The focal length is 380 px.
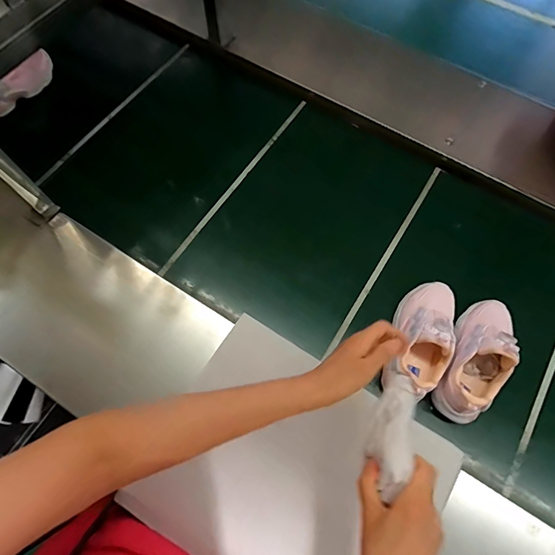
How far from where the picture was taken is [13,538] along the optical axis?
0.860 feet

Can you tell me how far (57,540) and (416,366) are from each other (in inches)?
20.42

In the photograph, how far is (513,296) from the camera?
2.168ft

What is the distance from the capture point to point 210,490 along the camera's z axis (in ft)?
1.698

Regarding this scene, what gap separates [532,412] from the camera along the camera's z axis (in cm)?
58.7

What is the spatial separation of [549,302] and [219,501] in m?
0.623

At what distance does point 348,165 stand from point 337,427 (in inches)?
19.73

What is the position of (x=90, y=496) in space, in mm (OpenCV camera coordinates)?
(-160, 187, 325)

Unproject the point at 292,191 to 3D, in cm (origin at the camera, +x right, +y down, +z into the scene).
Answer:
(3.0, -17.2, 75.5)

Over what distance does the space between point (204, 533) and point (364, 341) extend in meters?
0.330

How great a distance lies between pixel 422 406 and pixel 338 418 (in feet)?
0.502

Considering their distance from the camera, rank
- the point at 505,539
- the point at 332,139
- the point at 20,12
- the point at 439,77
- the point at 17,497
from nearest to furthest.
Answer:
the point at 17,497 → the point at 20,12 → the point at 505,539 → the point at 332,139 → the point at 439,77

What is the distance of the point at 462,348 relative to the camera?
1.868ft

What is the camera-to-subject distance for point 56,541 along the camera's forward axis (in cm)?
44.8

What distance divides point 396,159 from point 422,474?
23.46 inches

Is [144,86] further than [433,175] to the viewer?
Yes

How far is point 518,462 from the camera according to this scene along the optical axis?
0.561 m

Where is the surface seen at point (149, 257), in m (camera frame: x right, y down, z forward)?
(-0.331, -0.052, 0.985)

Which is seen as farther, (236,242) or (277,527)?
(236,242)

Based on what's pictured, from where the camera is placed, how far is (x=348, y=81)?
51.04 inches

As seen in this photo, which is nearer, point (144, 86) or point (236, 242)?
point (236, 242)

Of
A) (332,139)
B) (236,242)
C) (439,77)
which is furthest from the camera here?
(439,77)

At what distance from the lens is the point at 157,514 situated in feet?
1.627
